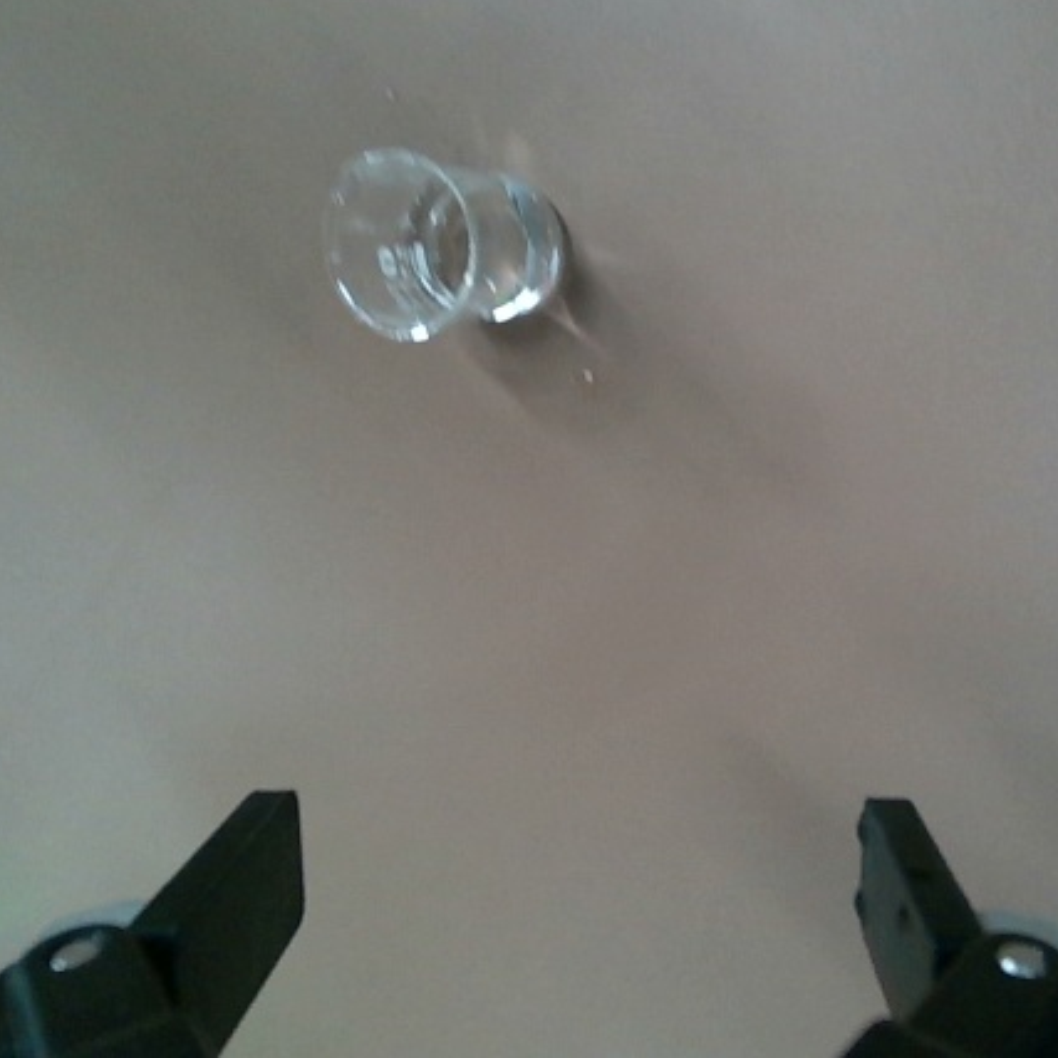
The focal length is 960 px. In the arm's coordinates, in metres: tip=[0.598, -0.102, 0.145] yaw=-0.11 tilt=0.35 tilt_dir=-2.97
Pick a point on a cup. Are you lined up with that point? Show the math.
Cup: at (439, 246)
Going straight down, the gripper lands at: (772, 561)
Gap right in the picture ≈ -0.108 m
Gap up in the picture ≈ 0.098 m
Picture right, in the arm's axes = (cos(yaw), sin(yaw)) = (cos(-0.11), sin(-0.11)) = (0.994, -0.110)
Picture up, in the arm's axes = (-sin(yaw), cos(yaw)) = (0.110, 0.994)
Move = gap right × picture right + gap up × picture up = -0.108 × (0.994, -0.110) + 0.098 × (0.110, 0.994) = (-0.097, 0.109) m
New position = tip + move = (0.598, -0.102) + (-0.097, 0.109) = (0.501, 0.007) m
Length of the move = √((-0.097)² + 0.109²) = 0.146 m
Lined up (within 0.02 m)? 0.146 ≥ 0.02, so no
